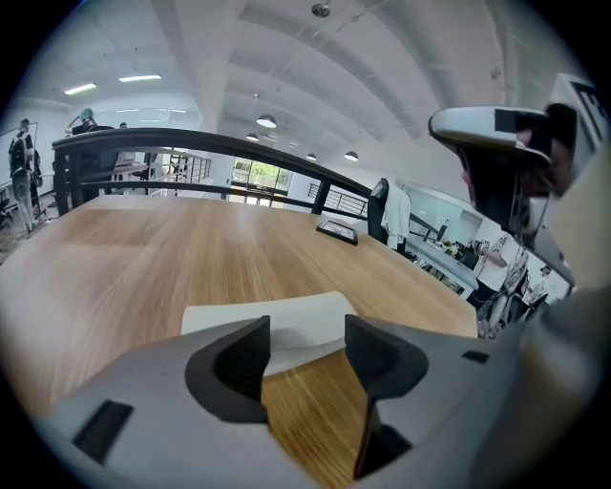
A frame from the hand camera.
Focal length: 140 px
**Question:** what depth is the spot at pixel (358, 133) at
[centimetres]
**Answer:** 429.9 centimetres

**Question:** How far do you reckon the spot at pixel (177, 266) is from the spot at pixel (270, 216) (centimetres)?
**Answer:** 38.0 centimetres

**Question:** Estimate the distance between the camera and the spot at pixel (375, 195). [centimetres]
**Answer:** 86.8 centimetres

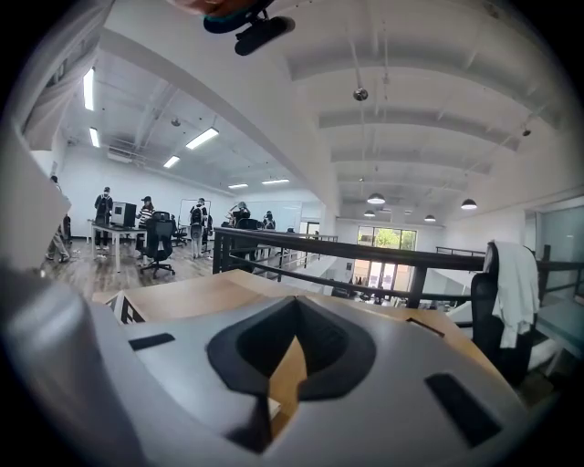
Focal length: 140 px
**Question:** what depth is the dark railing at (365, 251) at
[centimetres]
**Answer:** 67.4 centimetres

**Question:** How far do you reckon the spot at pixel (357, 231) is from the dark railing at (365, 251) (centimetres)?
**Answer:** 538.4 centimetres

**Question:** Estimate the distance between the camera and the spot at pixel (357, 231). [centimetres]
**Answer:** 552.9 centimetres

